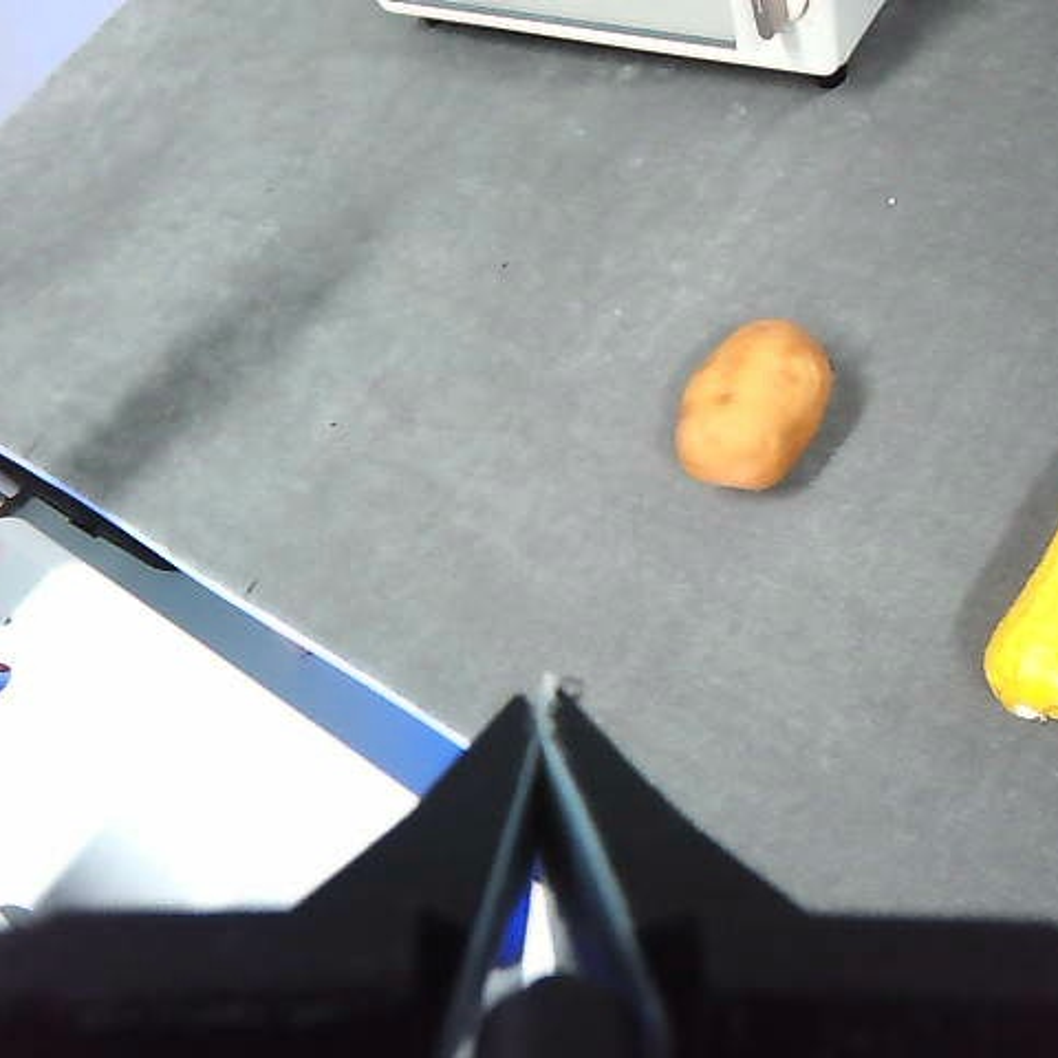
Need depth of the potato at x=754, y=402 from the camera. Roughly 44.4 centimeters.
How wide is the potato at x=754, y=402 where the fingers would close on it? Roughly 6.1 centimeters.
